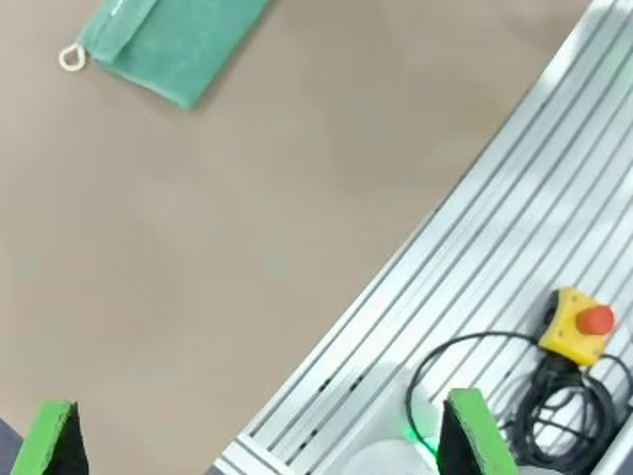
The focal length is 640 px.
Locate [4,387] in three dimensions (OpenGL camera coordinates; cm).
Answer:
(-34.7, -16.9, -64.8)

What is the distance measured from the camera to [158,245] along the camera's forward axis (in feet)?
2.17

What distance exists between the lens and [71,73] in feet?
2.18

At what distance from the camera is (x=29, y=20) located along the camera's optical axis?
66.6cm

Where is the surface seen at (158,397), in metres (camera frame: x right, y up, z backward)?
(-0.166, -0.171, -0.654)

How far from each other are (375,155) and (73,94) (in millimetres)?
337

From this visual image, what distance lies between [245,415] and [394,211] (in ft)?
0.87

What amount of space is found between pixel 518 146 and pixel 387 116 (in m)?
0.24

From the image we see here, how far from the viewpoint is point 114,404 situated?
65.2 centimetres

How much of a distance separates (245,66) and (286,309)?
0.26 meters

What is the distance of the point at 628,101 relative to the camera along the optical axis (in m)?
0.83

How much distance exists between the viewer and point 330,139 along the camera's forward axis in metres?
0.67

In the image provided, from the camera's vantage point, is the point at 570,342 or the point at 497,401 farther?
the point at 497,401

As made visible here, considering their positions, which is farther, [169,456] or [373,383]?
[373,383]

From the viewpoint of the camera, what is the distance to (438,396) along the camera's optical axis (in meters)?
0.80

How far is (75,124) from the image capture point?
0.66 meters

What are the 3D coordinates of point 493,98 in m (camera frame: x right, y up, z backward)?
(0.197, 0.152, -0.682)

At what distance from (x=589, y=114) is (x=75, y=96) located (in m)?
0.67

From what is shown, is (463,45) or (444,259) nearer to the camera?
(463,45)

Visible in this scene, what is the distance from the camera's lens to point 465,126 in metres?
0.68

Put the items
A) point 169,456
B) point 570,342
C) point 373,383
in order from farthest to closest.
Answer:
point 373,383 > point 570,342 > point 169,456

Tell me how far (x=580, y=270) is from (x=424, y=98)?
33.8 centimetres

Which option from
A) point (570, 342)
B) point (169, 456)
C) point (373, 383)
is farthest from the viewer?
point (373, 383)
